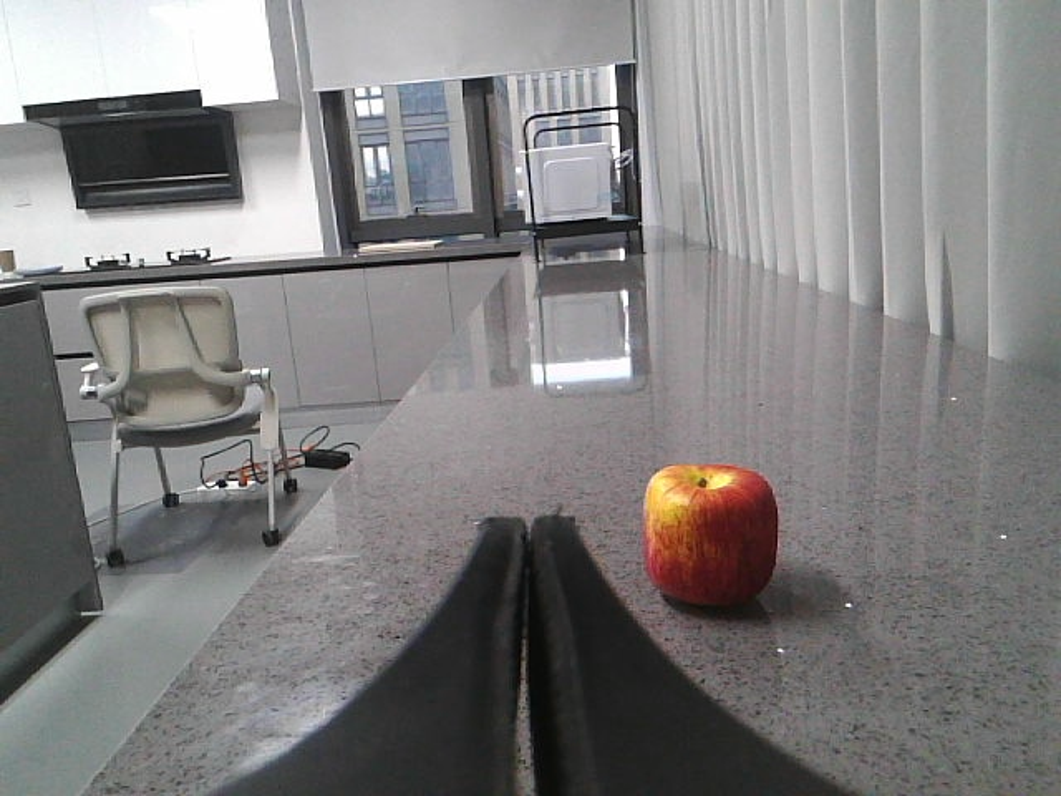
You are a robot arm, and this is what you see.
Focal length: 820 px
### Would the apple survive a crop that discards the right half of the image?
no

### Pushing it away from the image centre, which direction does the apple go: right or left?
right

